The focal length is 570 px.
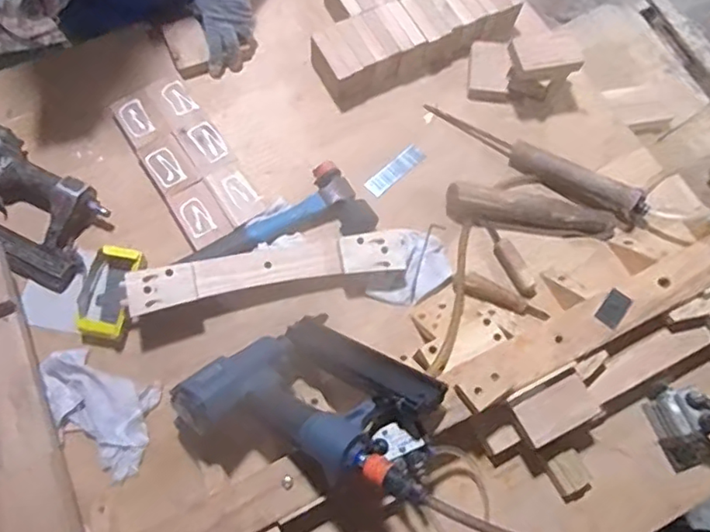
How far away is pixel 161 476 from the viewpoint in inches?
27.53

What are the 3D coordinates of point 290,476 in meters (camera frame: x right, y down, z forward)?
(-0.074, 0.240, 0.650)

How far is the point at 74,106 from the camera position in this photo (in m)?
0.880

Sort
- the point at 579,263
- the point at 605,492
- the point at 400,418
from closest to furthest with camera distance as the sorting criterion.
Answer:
the point at 400,418
the point at 605,492
the point at 579,263

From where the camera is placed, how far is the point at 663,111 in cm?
170.0

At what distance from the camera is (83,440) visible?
71.9cm

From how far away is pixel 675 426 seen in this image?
732 mm

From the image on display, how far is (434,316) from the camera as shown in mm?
784

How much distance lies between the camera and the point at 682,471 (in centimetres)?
75.8

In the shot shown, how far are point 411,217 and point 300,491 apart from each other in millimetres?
403

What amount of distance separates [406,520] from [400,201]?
433mm

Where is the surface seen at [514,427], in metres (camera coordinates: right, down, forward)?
(0.195, 0.200, 0.722)

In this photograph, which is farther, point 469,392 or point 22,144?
point 22,144

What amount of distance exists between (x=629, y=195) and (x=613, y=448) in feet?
1.149

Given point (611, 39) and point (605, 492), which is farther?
point (611, 39)

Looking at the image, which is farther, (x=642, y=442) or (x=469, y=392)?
(x=642, y=442)

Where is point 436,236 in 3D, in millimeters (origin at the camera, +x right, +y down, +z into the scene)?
(117, -43, 842)

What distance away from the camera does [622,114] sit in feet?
5.454

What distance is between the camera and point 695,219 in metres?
0.850

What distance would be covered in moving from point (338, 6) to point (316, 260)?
433mm

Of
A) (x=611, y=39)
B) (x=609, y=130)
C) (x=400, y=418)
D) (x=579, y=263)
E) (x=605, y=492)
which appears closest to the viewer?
(x=400, y=418)

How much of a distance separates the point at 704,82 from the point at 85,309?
1.955 meters

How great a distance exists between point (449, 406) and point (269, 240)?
331 millimetres
